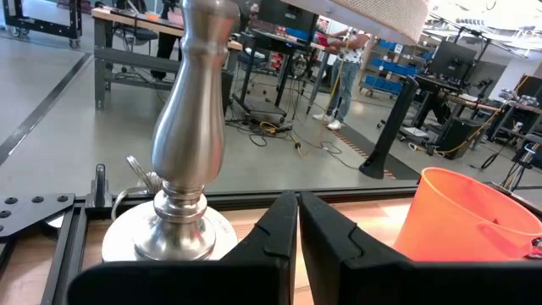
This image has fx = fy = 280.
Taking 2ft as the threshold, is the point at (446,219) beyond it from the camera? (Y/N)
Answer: N
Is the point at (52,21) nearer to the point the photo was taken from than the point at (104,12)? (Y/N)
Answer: N
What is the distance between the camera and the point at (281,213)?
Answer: ~0.3ft
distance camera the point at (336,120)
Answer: ~12.7ft
